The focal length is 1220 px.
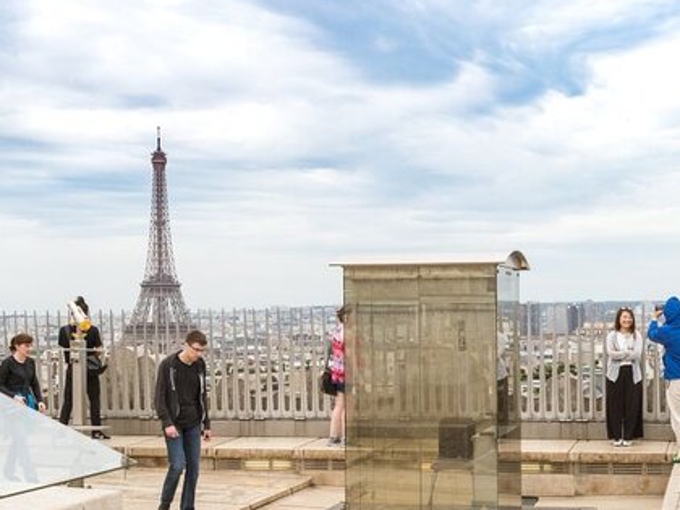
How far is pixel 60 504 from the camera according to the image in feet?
30.0

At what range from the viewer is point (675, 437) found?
14121 mm

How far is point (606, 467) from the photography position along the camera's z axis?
13826mm

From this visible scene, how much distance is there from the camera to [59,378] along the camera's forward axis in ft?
57.3

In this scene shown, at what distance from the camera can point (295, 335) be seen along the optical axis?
17.0 m

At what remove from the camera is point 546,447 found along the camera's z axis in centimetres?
1439

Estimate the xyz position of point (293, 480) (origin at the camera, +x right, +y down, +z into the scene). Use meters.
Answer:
(-0.55, 2.70, 14.66)

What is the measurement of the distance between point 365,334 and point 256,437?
6421mm

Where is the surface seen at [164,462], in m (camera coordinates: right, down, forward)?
(-2.25, 2.67, 15.83)

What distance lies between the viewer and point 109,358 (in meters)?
17.4

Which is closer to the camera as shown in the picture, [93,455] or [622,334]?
[93,455]

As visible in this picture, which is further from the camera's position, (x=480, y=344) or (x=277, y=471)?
(x=277, y=471)

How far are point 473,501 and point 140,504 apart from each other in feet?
13.2

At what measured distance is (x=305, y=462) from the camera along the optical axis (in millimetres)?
15018

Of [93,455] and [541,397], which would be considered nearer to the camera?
[93,455]

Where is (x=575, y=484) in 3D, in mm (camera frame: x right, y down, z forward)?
(2713, 2651, 13923)

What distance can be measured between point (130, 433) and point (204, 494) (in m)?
4.12

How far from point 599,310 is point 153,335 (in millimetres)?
6299

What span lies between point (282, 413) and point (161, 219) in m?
39.3

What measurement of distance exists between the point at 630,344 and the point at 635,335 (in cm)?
16

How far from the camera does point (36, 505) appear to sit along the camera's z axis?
29.5 feet
